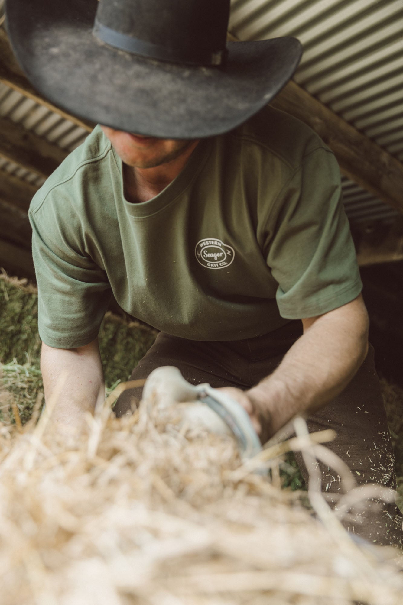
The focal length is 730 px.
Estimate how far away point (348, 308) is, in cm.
108.1
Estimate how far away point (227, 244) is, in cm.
118.0
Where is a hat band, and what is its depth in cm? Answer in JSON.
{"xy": [157, 49], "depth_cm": 96.0}
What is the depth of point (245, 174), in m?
1.133
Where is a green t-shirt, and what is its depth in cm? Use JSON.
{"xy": [196, 238], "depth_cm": 119.9}
